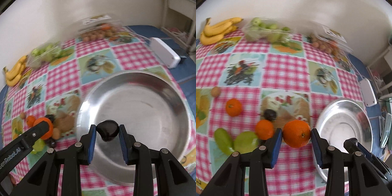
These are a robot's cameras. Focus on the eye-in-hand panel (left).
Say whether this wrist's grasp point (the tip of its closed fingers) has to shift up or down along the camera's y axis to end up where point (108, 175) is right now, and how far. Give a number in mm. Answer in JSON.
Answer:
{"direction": "down", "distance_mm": 90}

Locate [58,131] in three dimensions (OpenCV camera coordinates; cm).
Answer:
(-9.2, 7.3, 18.6)

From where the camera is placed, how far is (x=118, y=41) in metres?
0.30

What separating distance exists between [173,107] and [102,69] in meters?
0.21

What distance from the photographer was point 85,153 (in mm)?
66

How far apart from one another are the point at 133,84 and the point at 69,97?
163 millimetres

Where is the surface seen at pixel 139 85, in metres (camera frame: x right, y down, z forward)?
(0.097, -0.031, 0.199)

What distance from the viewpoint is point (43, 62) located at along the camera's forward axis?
1.079ft

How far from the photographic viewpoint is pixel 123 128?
0.10 m

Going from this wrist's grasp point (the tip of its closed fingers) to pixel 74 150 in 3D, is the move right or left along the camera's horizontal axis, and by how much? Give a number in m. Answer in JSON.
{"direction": "left", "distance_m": 0.033}

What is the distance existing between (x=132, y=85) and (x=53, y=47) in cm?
32.1

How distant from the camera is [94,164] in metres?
0.13

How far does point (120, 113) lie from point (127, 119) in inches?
0.83

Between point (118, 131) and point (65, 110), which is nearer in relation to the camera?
point (118, 131)

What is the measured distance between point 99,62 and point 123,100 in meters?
0.14

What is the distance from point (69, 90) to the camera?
0.809 ft

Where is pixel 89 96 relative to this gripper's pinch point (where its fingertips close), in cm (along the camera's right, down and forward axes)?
(-3.0, -4.7, 6.2)

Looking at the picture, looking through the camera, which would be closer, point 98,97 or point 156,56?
point 98,97

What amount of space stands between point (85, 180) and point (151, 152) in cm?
17.1

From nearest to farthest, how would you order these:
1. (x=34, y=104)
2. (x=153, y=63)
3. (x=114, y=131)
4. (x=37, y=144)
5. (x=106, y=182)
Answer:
(x=114, y=131)
(x=106, y=182)
(x=37, y=144)
(x=153, y=63)
(x=34, y=104)

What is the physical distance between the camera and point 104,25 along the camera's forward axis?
0.26 metres

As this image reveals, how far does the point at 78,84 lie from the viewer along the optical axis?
249 mm

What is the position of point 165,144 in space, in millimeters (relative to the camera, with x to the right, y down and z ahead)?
(140, 96, 136)

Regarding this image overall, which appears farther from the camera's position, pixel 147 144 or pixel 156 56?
pixel 156 56

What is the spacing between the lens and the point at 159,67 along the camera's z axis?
219mm

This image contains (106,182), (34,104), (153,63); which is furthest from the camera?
(34,104)

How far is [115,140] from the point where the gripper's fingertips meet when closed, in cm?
6.3
